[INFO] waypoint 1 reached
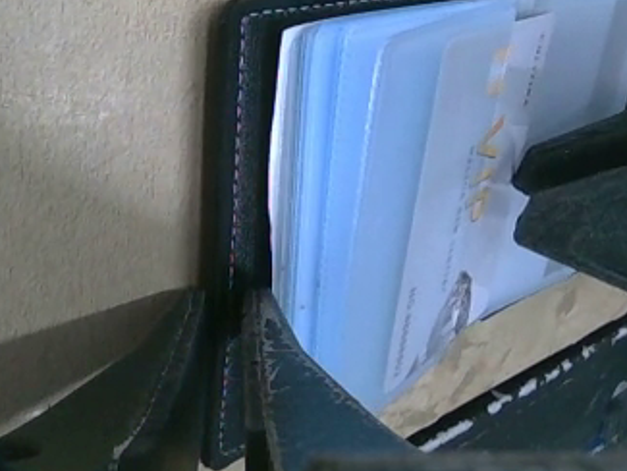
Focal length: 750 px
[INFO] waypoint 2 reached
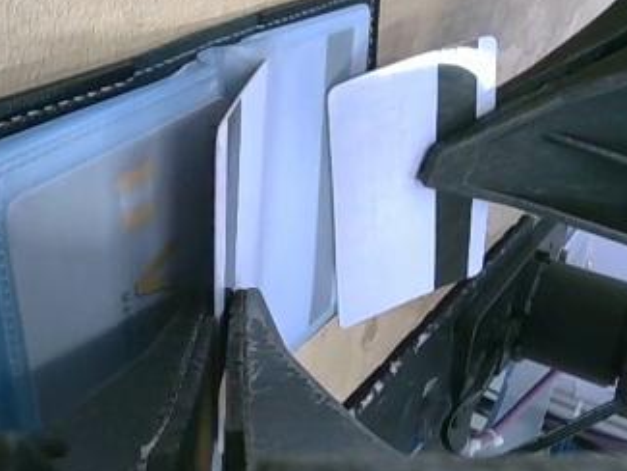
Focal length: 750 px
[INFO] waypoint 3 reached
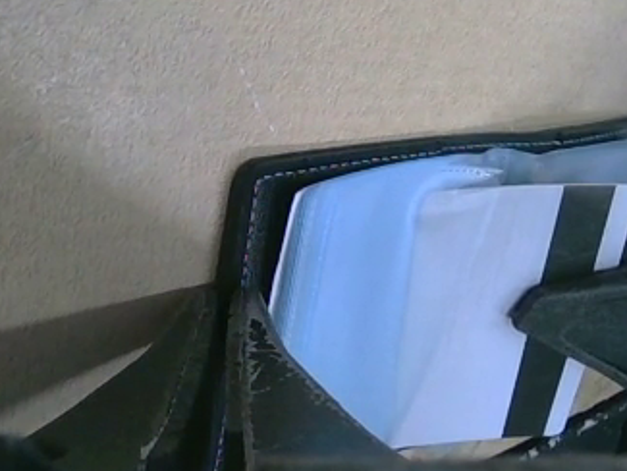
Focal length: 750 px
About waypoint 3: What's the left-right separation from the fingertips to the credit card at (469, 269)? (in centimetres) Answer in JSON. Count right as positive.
{"right_cm": 5.8}

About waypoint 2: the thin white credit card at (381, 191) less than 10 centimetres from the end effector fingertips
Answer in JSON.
{"estimate": true}

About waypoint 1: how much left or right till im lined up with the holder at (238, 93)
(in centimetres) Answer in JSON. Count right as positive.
{"right_cm": 0.4}

